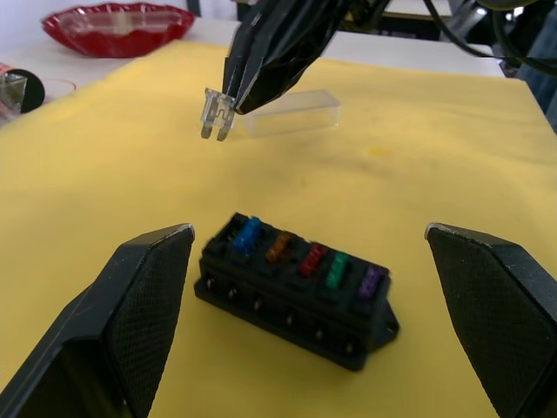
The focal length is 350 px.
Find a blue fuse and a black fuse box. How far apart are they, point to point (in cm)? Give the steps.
Blue fuse: at (244, 241), depth ≈ 16.9 cm
Black fuse box: at (318, 296), depth ≈ 15.1 cm
Offset across the image ≈ 4.0 cm
Depth offset = 16.9 - 15.1 = 1.8 cm
Total distance = sqrt(offset across the image^2 + depth offset^2) = sqrt(4.0^2 + 1.8^2) = 4.4 cm
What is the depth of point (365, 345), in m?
0.148
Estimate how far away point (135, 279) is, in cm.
6.6
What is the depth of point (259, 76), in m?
0.133
